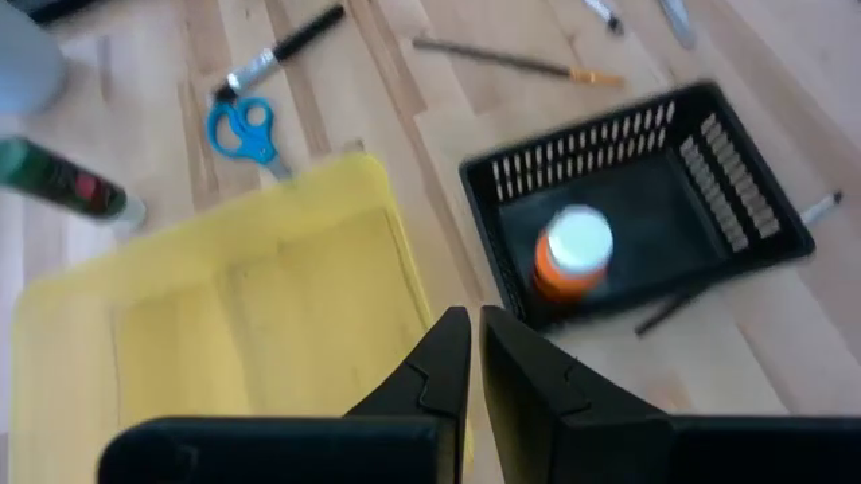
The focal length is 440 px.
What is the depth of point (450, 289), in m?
0.294
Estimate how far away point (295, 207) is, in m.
0.288
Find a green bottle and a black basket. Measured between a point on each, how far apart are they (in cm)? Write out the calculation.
Green bottle: pixel (36, 172), depth: about 27.3 cm
Black basket: pixel (659, 163), depth: about 29.1 cm
Gap across the image: about 40.3 cm
Depth gap = 29.1 - 27.3 = 1.8 cm
Total distance = sqrt(gap across the image^2 + depth gap^2) = sqrt(40.3^2 + 1.8^2) = 40.3 cm
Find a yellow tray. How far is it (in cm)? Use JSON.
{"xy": [252, 315], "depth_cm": 31.3}
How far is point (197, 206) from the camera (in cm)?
35.0
